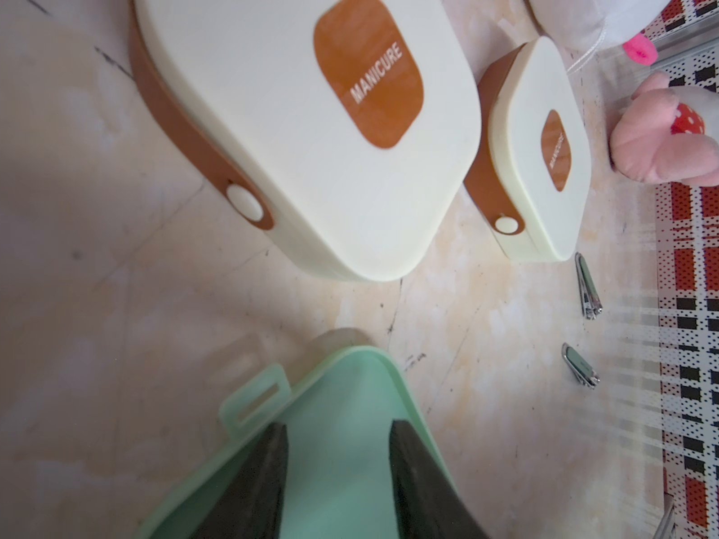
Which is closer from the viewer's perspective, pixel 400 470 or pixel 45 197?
pixel 45 197

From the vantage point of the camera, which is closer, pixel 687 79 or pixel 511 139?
pixel 511 139

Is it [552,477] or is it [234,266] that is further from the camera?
[552,477]

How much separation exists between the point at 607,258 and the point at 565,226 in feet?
0.703

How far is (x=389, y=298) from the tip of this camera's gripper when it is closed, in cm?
5.8

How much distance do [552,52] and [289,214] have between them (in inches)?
7.95

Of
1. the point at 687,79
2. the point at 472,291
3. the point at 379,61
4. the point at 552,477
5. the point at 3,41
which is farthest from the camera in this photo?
the point at 687,79

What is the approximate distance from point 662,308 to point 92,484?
31.00 inches

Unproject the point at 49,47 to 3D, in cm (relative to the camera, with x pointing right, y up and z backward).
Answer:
(-7.2, 4.8, -6.3)

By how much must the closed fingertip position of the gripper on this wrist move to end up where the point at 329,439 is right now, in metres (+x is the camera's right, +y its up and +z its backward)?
(-0.003, -0.007, -0.011)

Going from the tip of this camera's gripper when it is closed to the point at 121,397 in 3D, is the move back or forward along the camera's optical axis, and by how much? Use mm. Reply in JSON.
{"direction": "back", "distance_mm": 24}

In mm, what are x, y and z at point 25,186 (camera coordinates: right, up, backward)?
(-74, 17, -60)

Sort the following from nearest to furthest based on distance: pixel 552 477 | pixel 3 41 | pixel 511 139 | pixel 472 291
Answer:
pixel 3 41 < pixel 511 139 < pixel 472 291 < pixel 552 477

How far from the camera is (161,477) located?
3.01 inches

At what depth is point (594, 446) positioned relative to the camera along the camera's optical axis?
0.306 metres

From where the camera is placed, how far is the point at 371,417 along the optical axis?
11.9 centimetres

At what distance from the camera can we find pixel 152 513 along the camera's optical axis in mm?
75

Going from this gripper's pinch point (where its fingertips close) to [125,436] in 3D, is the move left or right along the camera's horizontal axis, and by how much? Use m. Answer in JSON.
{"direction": "left", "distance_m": 0.051}

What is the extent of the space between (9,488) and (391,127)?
126mm

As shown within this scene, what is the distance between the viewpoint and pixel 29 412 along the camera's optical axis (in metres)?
0.060

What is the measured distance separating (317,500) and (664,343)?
0.727 meters

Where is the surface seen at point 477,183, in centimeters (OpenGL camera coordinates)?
(6.2, 4.4, -16.9)

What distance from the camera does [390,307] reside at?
0.441 feet

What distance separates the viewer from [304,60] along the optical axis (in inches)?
3.03

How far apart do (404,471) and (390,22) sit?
0.408 ft

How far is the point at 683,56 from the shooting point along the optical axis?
1.873 feet

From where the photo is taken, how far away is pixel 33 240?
2.41 inches
